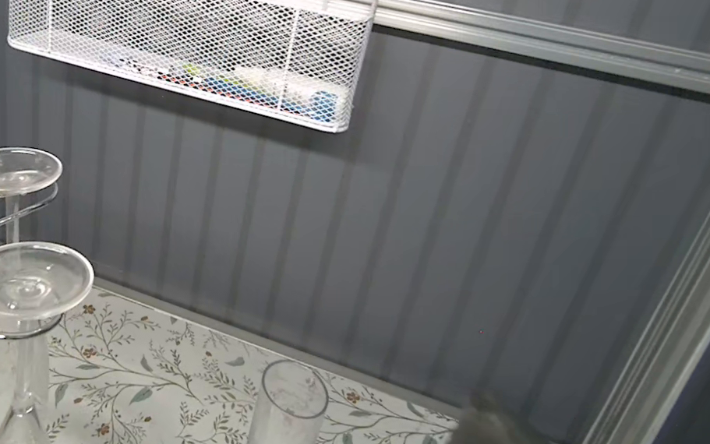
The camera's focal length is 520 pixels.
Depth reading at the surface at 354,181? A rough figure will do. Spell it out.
Six hundred eighty-three millimetres
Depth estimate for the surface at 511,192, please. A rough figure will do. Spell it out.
Six hundred seventy-seven millimetres
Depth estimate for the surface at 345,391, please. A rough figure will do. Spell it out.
Seven hundred forty-four millimetres
